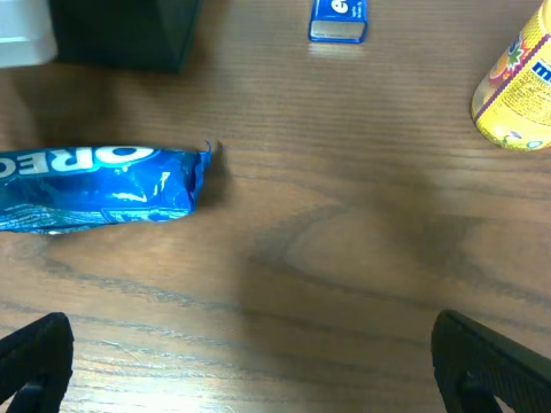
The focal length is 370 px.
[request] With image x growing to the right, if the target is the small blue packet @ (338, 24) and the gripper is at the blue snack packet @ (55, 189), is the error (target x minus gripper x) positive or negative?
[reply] Positive
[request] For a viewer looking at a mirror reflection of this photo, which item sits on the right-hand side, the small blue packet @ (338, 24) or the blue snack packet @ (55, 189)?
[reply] The blue snack packet
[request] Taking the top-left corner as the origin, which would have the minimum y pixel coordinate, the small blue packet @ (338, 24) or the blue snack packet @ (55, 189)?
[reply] The small blue packet
